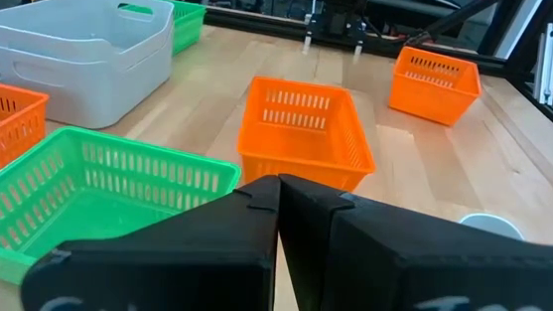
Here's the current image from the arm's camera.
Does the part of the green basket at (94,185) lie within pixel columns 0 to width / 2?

yes

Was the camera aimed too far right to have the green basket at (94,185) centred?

yes

